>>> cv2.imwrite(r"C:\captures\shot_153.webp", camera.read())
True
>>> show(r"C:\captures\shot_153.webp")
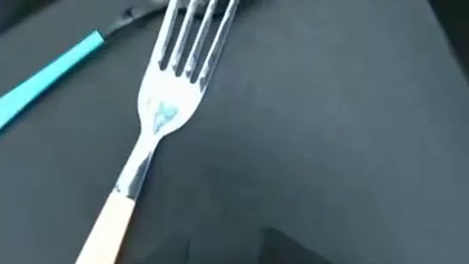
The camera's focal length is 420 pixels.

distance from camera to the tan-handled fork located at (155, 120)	164 millimetres
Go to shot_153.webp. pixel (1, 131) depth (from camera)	161 millimetres
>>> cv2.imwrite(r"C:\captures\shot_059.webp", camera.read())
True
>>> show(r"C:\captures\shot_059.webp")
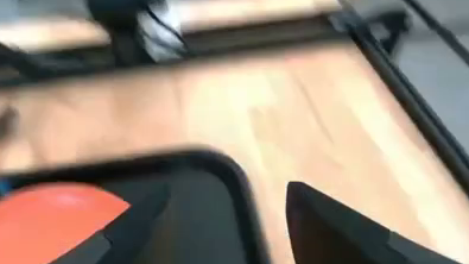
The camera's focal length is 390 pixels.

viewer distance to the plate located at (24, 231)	381 millimetres
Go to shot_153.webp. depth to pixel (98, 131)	163 millimetres
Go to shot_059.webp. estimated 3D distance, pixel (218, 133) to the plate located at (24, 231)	253 millimetres
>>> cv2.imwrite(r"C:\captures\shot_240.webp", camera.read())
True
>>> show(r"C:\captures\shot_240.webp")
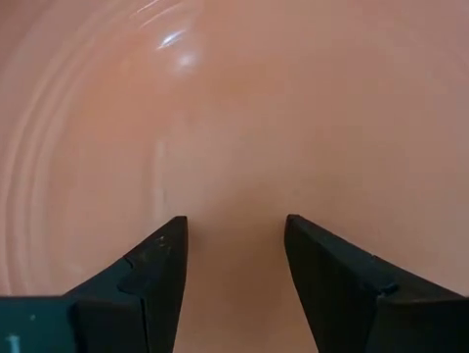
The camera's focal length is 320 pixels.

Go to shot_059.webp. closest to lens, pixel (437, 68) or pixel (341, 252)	pixel (341, 252)
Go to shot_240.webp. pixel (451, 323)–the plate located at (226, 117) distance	87 millimetres
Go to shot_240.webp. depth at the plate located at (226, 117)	115 millimetres
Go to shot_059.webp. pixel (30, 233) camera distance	381 millimetres
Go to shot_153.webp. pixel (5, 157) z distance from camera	161 millimetres
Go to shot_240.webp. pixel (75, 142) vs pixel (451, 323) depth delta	68 millimetres
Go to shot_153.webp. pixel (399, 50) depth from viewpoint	170 millimetres
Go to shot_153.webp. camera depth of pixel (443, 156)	169 millimetres
